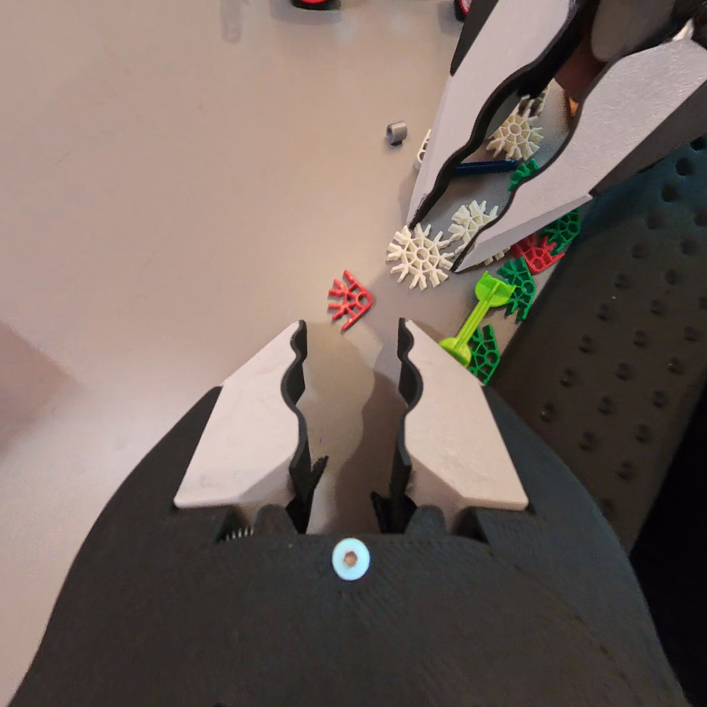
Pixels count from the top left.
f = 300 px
The camera is separated from point 270,356 by 4.2 inches.
Along the camera's viewing axis, point 95,419 is 5.6 inches out.
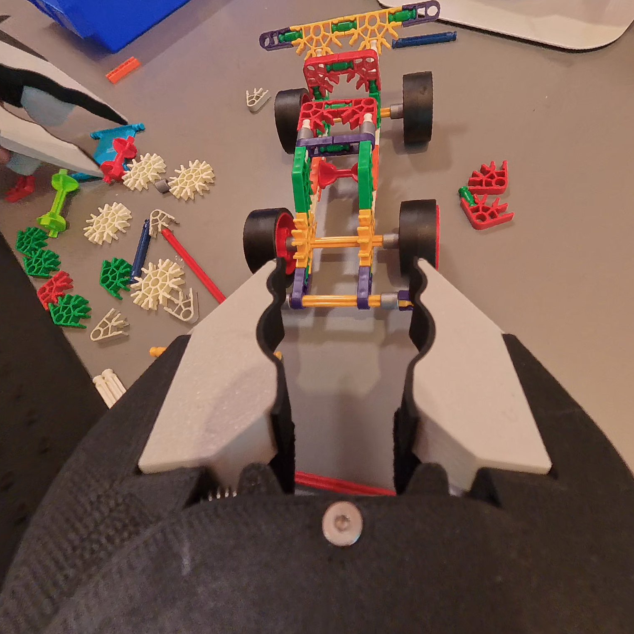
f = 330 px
The camera is separated from point 69,156 by 11.1 inches.
Along the camera's viewing axis, point 492,581 is 1.8 inches out.
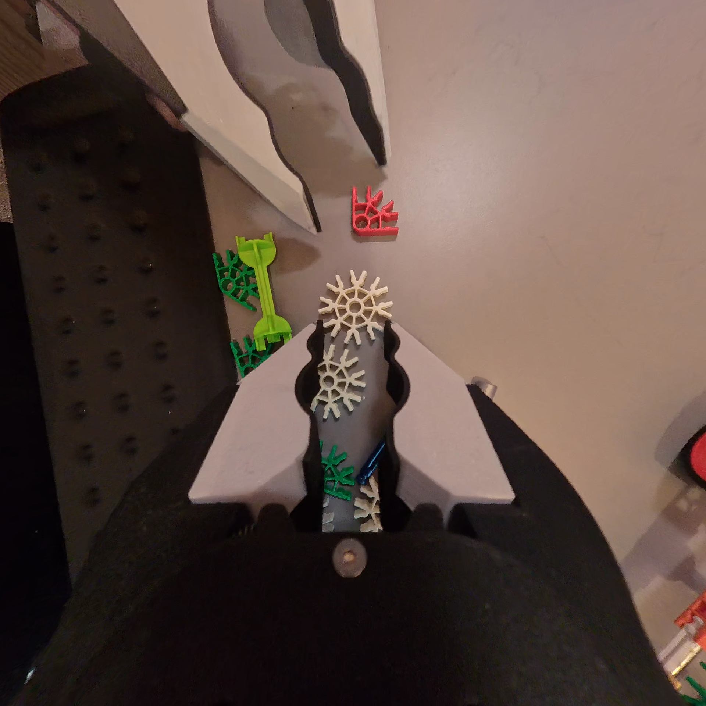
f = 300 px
The camera is separated from point 189,292 by 5.9 inches.
Along the camera's viewing axis, point 484,404 is 3.4 inches out.
